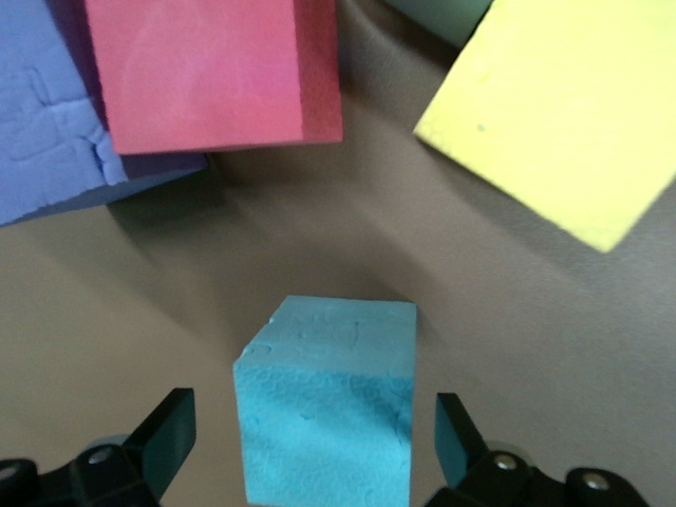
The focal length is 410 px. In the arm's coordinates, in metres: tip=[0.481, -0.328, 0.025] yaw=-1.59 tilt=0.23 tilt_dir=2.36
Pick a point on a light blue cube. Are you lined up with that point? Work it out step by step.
Light blue cube: pixel (327, 412)
Going straight down, the gripper lands at: (315, 412)
Gap right in the picture ≈ 0.012 m
Gap up in the picture ≈ 0.023 m
Picture right, in the arm's axes = (cos(yaw), sin(yaw)) = (cos(-1.59), sin(-1.59)) = (-0.019, -1.000)
Picture up, in the arm's axes = (-sin(yaw), cos(yaw)) = (1.000, -0.019)
Move = gap right × picture right + gap up × picture up = 0.012 × (-0.019, -1.000) + 0.023 × (1.000, -0.019) = (0.023, -0.012) m
Target = tip + move = (0.481, -0.328) + (0.023, -0.012) = (0.504, -0.340) m
Distance to move = √(0.023² + (-0.012)²) = 0.026 m
Lined up (within 0.02 m)? 0.026 ≥ 0.02, so no
